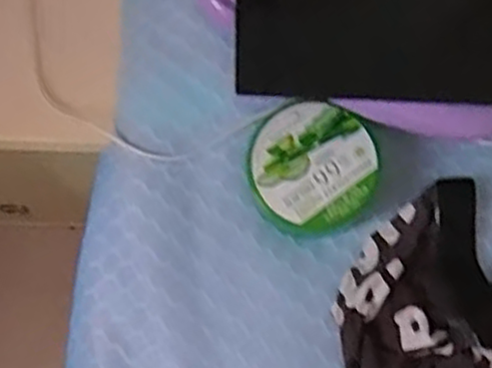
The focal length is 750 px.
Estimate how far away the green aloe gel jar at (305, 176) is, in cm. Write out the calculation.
Endpoints: (247, 168), (381, 168)
Physical size: about 10.3 cm
Size in pixels = 381 - 247 = 134 px
Distance = focal length * physical size / size in pixels = 750 * 10.3 / 134 = 57.6 cm
